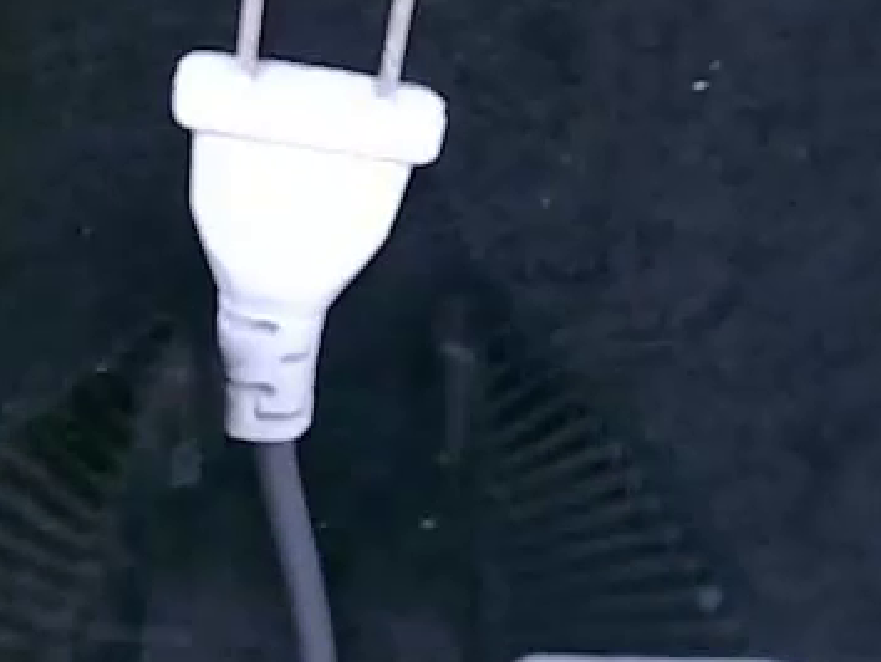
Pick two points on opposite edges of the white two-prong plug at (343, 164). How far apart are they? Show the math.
True span ~ 2.3 cm
Endpoints: (189, 183), (436, 154)
Apparent span = sqrt((436 - 189)**2 + (183 - 154)**2) = 249 px
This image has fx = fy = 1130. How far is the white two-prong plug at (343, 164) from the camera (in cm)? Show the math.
Depth = focal length * true span / apparent span = 1130 * 2.3 / 249 = 10.4 cm
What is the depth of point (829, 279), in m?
0.112
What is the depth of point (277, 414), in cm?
11.3
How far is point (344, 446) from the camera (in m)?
0.122
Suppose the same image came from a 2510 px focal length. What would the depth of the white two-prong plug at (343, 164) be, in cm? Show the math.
Depth = focal length * true span / apparent span = 2510 * 2.3 / 249 = 23.2 cm
